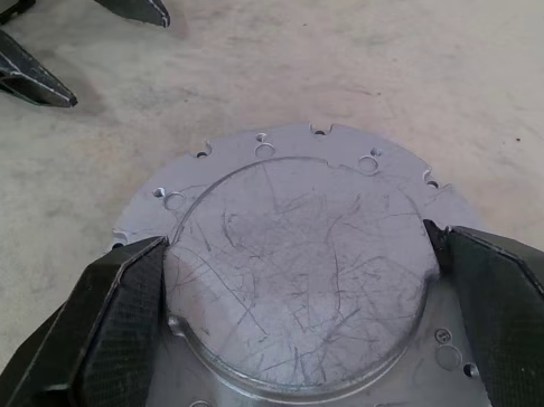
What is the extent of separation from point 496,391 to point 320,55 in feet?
0.487

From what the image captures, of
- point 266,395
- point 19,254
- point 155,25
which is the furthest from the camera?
point 155,25

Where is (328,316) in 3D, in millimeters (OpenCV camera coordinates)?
(11, 22, 88)

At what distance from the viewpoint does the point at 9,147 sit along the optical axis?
158mm

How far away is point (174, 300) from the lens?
0.298ft

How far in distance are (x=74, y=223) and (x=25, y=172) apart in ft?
0.098

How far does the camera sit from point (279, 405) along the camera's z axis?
8.1cm

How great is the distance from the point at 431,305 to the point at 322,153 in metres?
0.045

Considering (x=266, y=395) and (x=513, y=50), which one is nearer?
(x=266, y=395)

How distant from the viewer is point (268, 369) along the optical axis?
0.268 feet

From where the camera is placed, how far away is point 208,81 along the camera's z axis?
179mm

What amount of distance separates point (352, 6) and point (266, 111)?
79mm

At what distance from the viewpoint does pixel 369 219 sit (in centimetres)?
10.1

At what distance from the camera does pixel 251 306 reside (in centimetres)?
8.9

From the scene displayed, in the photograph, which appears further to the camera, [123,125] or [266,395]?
[123,125]

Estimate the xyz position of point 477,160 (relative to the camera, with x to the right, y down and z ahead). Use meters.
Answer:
(0.073, -0.015, 0.158)

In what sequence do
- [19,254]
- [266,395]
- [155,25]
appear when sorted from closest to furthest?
[266,395] → [19,254] → [155,25]

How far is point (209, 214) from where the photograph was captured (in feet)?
0.340

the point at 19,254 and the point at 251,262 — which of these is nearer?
the point at 251,262

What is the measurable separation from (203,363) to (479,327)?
0.175 ft

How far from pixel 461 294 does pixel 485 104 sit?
0.359 ft

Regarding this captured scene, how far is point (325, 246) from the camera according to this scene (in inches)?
3.81

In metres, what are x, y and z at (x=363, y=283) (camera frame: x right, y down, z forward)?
(0.019, 0.017, 0.091)
